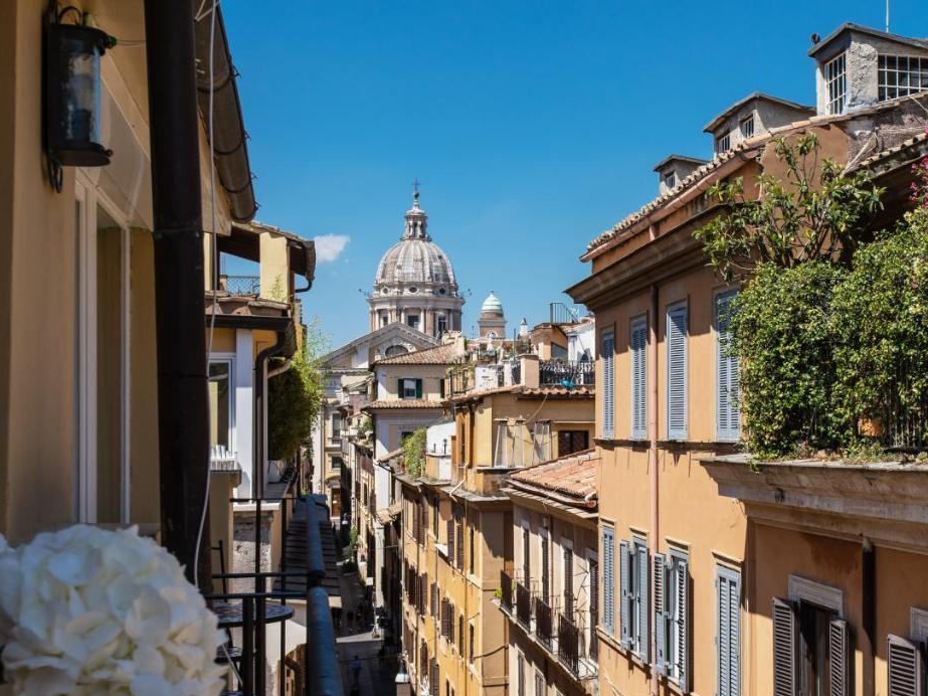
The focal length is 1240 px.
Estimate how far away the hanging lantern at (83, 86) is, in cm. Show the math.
Opposite edges: (80, 23), (78, 167)
True size ≈ 39.8 cm
Size in the image = √((80 − 78)² + (167 − 23)²) = 144 px
Distance from the camera = focal length × true size / size in the image = 1240 × 39.8 / 144 = 342.7 cm
